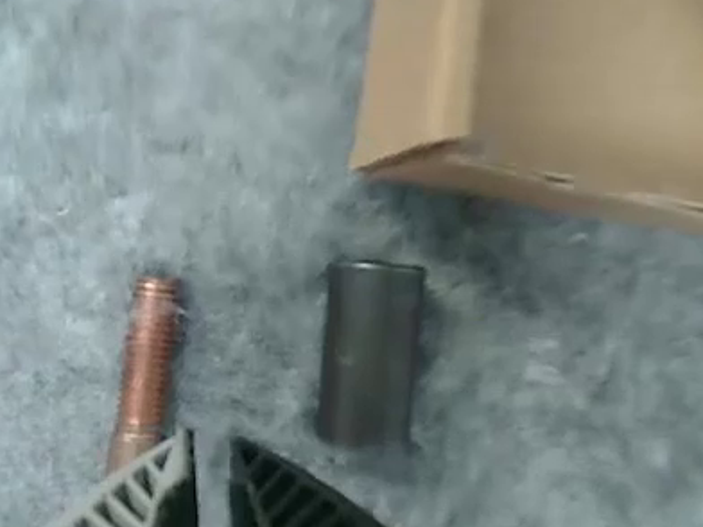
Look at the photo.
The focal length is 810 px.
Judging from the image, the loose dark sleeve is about 34 mm long.
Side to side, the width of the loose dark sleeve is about 19 mm.
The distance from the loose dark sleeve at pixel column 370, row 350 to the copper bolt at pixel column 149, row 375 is 41 mm.
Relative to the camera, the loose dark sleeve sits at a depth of 149 mm.
